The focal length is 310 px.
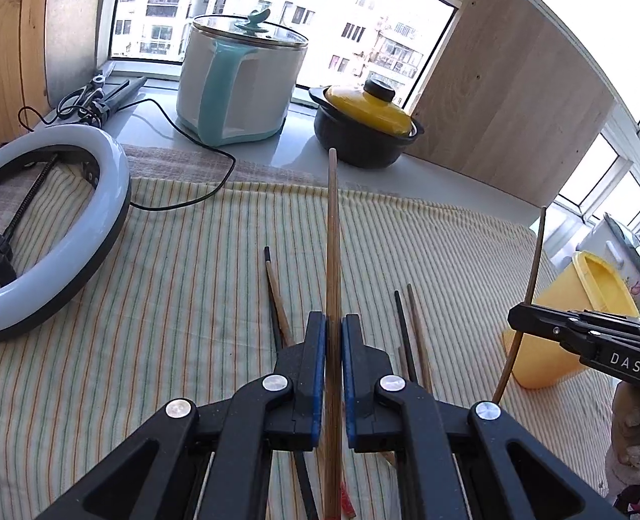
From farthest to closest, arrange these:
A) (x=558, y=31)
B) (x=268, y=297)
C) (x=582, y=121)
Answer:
1. (x=582, y=121)
2. (x=558, y=31)
3. (x=268, y=297)

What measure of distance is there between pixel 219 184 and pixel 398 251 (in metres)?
0.216

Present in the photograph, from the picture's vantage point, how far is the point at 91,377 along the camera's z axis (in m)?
0.162

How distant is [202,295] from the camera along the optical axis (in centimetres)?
23.9

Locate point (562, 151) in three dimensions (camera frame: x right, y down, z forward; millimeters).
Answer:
(615, -268, 576)

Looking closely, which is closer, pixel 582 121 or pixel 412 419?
pixel 412 419

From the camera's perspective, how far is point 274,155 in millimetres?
404

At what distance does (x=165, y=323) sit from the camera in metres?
0.212

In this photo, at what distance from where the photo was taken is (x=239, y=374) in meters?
0.211

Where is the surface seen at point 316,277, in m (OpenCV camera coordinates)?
(-0.003, 0.017, 0.293)

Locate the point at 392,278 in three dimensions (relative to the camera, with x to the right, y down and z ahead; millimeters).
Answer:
(77, 20, 326)

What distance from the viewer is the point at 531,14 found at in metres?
0.333

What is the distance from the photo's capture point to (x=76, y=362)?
0.533ft

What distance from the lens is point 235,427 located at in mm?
63

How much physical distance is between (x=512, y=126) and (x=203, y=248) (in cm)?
63.6

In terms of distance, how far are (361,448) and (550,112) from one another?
2.486ft

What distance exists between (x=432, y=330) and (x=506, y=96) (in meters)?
0.501

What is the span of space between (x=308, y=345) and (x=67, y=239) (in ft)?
0.623

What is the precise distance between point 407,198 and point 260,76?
0.880ft

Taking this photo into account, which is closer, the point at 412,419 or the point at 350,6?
the point at 412,419

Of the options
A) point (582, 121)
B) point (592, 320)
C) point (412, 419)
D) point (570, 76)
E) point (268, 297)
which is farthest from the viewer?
point (582, 121)

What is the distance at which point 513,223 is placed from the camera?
52.4cm
